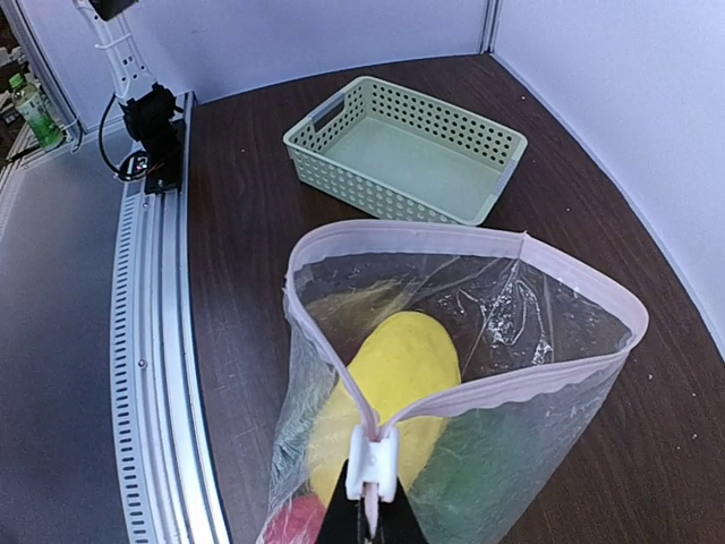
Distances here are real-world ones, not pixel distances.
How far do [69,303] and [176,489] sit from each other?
0.334 metres

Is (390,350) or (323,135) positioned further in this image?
(323,135)

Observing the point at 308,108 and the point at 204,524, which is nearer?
the point at 204,524

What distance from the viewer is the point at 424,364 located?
0.133 m

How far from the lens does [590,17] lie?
0.507 m

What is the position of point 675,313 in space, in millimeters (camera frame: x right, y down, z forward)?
(456, 64, 440)

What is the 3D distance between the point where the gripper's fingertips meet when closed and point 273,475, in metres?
0.328

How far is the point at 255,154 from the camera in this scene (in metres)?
0.612

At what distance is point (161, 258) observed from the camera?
50.4cm

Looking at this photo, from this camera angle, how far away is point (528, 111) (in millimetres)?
675

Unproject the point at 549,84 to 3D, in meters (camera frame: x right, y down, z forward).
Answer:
(0.383, -0.390, 0.682)

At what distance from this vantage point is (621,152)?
559 mm

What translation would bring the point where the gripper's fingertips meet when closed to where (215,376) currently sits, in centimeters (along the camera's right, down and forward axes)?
(-18.0, 7.1, 32.4)

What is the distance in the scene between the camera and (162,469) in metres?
0.354

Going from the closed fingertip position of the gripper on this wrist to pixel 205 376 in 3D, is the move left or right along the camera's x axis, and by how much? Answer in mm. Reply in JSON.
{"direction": "left", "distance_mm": 193}

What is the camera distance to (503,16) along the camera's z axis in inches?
28.94

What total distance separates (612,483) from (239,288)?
52.0cm

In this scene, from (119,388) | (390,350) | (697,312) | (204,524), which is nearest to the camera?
(390,350)

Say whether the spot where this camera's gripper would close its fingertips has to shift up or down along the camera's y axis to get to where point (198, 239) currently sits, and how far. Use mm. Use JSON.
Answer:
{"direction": "up", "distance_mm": 98}

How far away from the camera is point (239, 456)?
1.211ft

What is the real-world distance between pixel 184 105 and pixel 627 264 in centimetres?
88.6

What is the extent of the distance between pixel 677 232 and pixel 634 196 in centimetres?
10.7

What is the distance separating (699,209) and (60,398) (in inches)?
37.91

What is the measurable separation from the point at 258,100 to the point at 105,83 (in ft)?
1.186

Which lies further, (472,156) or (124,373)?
(472,156)

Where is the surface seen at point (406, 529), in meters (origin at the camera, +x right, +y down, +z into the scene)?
(0.007, 0.049, 0.061)

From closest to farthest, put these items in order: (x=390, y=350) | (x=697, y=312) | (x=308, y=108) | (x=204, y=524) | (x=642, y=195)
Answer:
(x=390, y=350), (x=204, y=524), (x=697, y=312), (x=642, y=195), (x=308, y=108)
